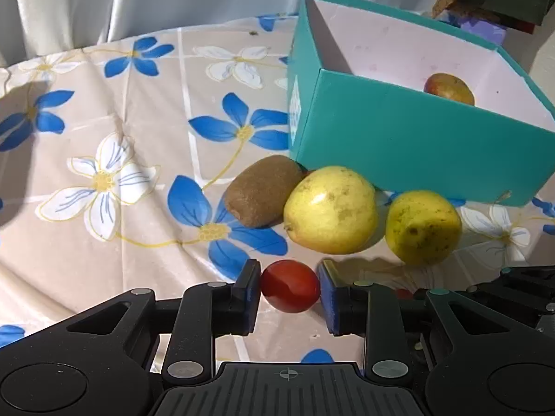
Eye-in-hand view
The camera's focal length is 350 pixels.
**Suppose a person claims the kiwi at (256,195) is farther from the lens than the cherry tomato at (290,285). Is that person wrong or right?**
right

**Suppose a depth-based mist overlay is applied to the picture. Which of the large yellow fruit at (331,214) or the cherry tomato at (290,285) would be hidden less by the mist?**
the cherry tomato

